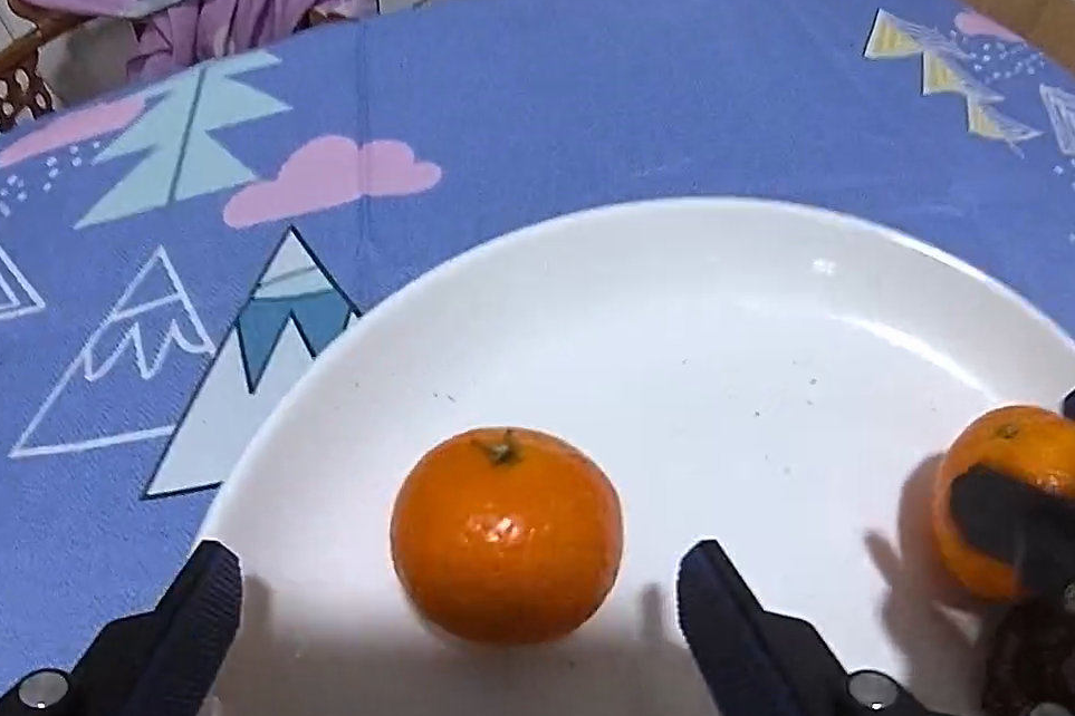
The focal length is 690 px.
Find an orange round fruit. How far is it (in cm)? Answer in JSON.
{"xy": [508, 524], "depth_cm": 11.9}
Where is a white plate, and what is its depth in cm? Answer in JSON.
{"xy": [761, 373], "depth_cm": 18.0}
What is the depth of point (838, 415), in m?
0.169
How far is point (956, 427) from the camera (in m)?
0.158
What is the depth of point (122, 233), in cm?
26.1
